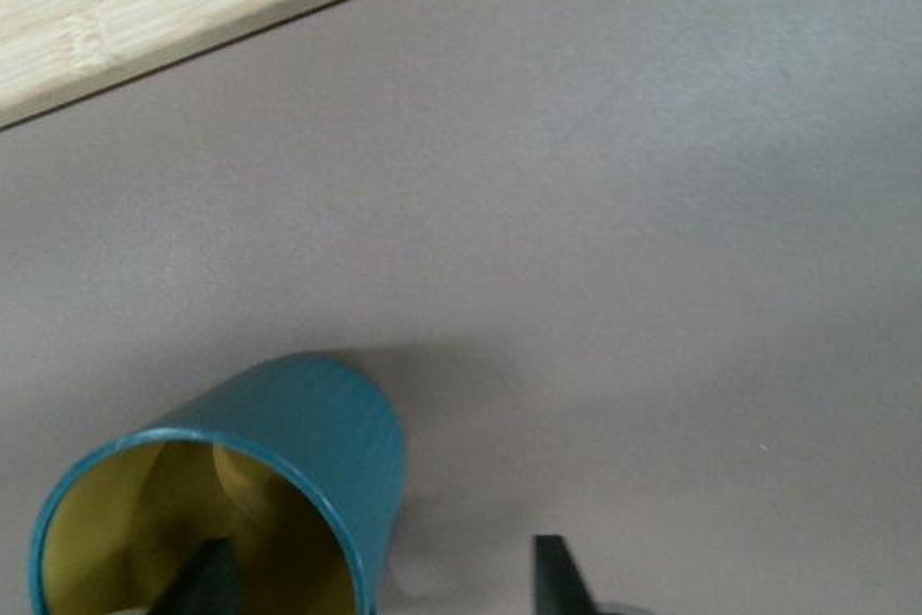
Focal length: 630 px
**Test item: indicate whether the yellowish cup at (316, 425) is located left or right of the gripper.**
left

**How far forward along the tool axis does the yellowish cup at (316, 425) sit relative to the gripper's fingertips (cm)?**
roughly 0.6 centimetres

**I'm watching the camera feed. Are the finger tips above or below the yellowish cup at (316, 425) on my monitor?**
below

